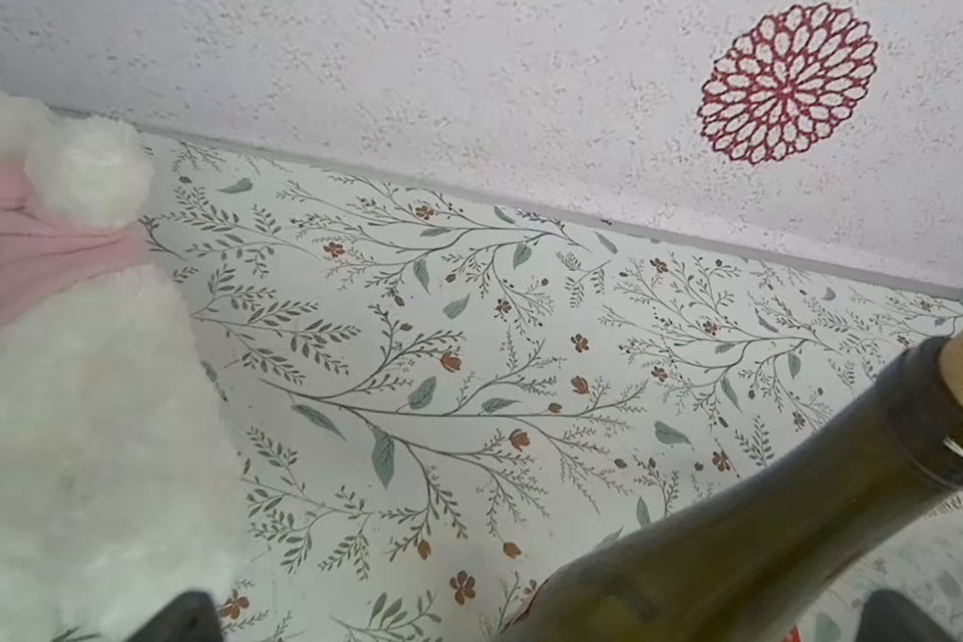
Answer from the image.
- the white plush toy at [0, 431] horizontal offset from tool tip (inches): left by 9.4
- end effector advance needed to reach the white plush toy at [0, 431] (inches): 6.5
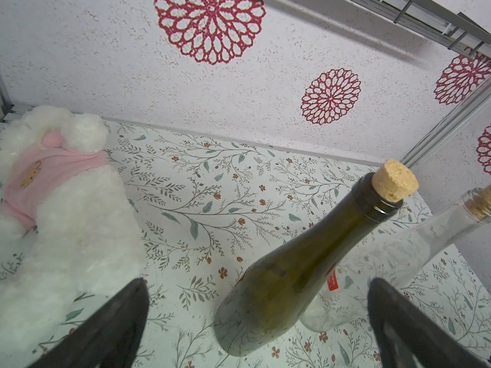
- the white plush toy at [53, 204] horizontal offset from tool tip (inches): left by 10.2
- end effector advance needed to reach the white plush toy at [53, 204] (inches): 6.8
